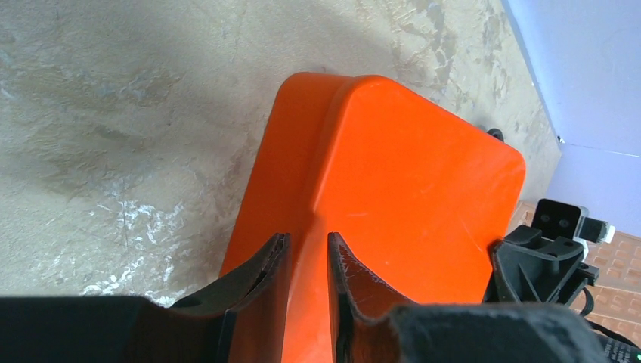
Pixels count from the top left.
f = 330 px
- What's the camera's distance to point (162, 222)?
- It's about 6.6 in away.
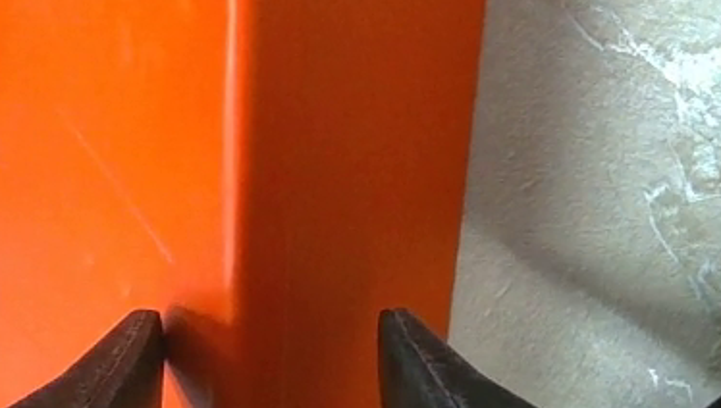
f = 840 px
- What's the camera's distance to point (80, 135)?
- It's about 6.0 in away.
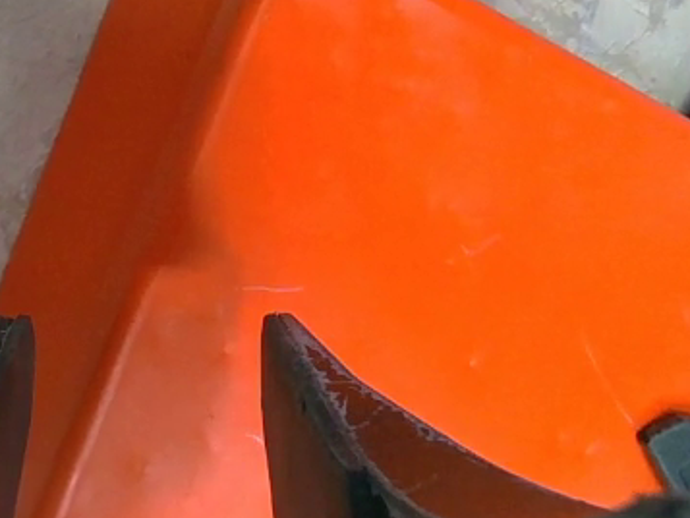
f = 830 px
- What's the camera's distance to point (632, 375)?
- It's about 9.5 in away.
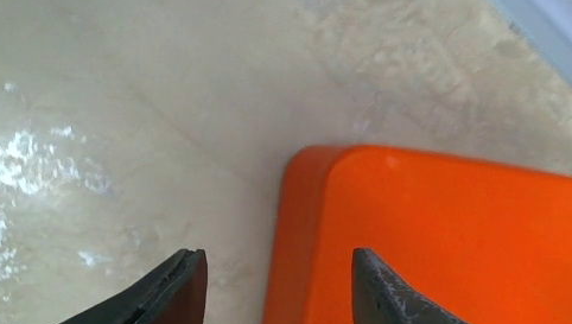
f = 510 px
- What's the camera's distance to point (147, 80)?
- It's about 10.2 in away.
